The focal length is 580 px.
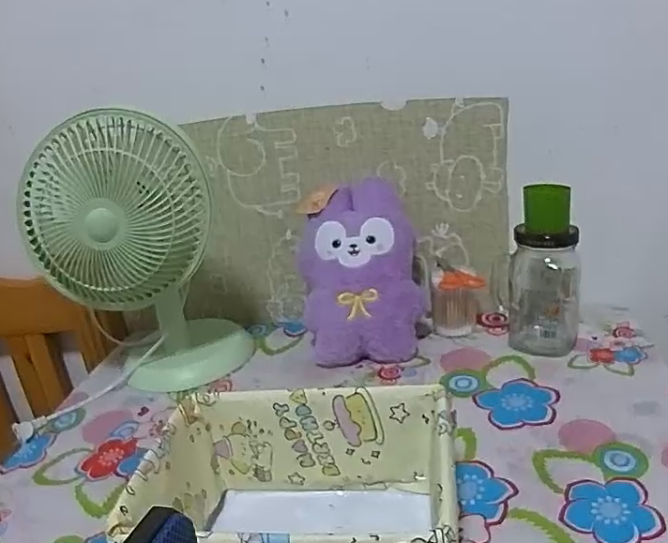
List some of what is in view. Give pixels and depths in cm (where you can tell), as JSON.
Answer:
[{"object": "purple plush toy", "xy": [359, 273], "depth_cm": 63.6}, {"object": "yellow fabric box", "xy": [309, 521]}]

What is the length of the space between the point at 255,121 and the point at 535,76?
349mm

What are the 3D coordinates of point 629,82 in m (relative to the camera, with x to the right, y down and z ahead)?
(0.352, -0.248, 0.625)

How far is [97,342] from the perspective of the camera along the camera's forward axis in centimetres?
80.3

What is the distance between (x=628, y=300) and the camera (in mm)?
708

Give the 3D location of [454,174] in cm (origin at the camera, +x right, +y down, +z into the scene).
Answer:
(14.6, -12.2, 70.1)

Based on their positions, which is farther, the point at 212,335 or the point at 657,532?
the point at 212,335

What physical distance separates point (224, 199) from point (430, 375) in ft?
1.18

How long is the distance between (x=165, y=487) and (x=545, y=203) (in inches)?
17.62

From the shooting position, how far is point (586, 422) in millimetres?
471

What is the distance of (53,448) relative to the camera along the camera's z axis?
546 mm

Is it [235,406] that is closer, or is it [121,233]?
[235,406]

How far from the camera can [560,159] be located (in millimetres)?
673

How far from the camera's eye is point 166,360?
26.47 inches

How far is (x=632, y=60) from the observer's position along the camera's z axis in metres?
0.62

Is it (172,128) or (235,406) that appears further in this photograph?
(172,128)

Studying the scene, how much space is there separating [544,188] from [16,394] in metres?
0.91

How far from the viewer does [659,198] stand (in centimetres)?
66.1
